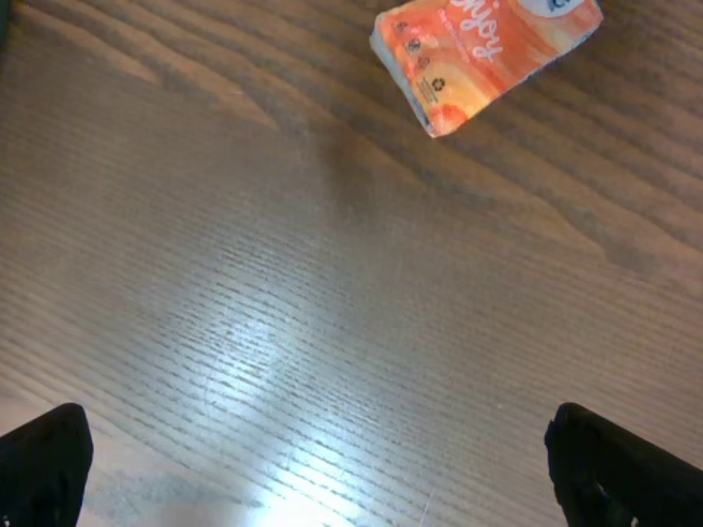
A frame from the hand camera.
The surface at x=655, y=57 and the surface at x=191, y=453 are 0.286 metres apart.
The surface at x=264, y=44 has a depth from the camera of 0.213 metres.
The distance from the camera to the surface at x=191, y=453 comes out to 0.243 metres.
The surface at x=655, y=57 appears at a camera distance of 0.211 metres.
